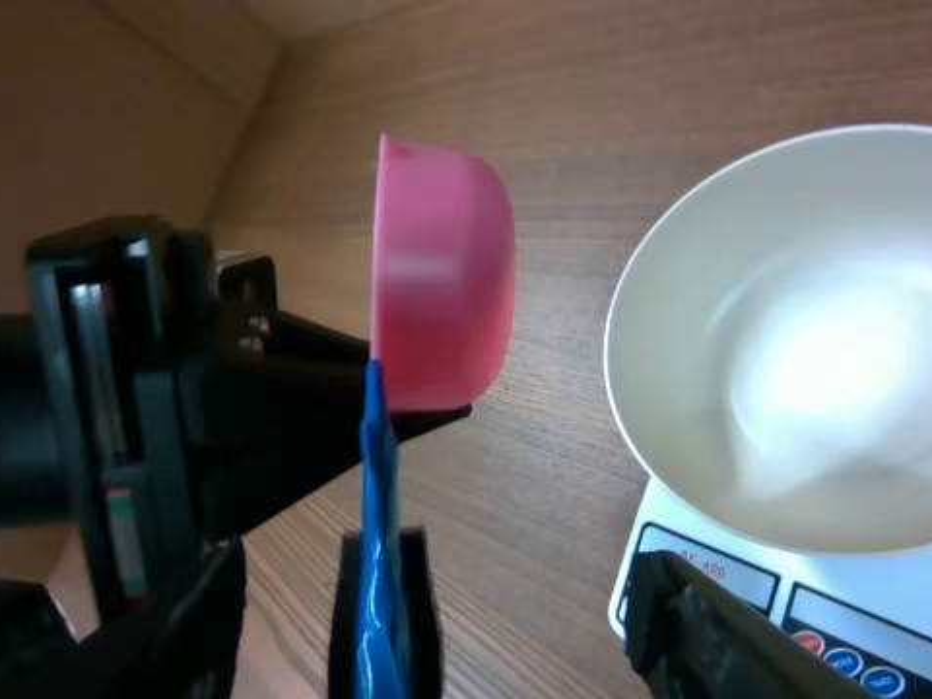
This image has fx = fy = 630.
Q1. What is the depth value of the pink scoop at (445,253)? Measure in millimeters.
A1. 136 mm

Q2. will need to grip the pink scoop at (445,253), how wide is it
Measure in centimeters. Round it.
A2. 3 cm

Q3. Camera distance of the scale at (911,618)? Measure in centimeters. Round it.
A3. 25 cm

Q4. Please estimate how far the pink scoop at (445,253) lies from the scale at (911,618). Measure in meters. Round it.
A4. 0.26 m

